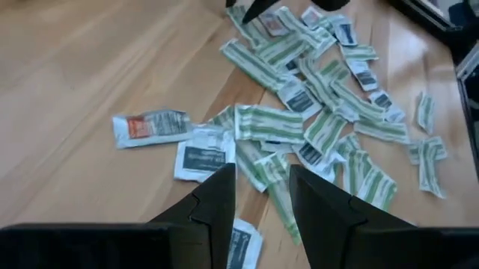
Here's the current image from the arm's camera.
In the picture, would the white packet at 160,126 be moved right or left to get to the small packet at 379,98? right
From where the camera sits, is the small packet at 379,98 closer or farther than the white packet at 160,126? farther
